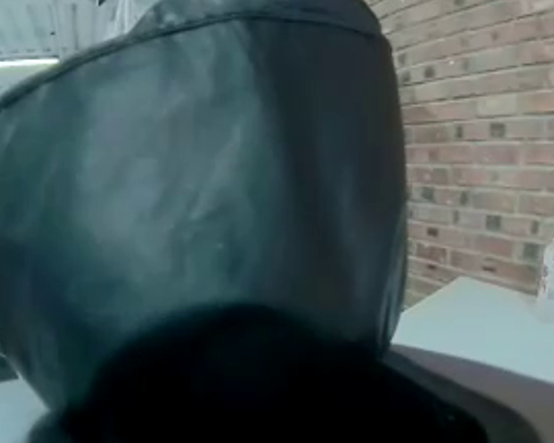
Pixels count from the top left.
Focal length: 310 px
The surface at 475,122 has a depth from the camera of 68 centimetres.
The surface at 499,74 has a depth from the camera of 60 centimetres.
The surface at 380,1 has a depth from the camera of 81 centimetres.
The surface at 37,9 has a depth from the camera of 237 centimetres.
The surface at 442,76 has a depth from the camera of 72 centimetres.
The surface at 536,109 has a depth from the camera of 55 centimetres.
